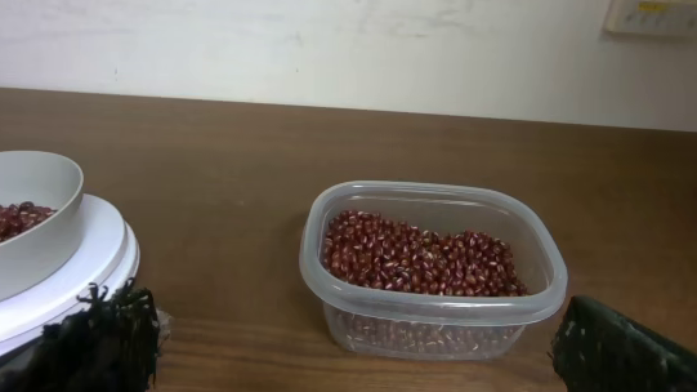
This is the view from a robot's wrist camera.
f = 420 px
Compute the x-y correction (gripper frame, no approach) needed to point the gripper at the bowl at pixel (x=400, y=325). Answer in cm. It's 2.1 cm right and 11.8 cm down in the gripper's frame.
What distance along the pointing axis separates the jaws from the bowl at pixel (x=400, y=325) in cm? The bowl at pixel (x=400, y=325): 11.0 cm.
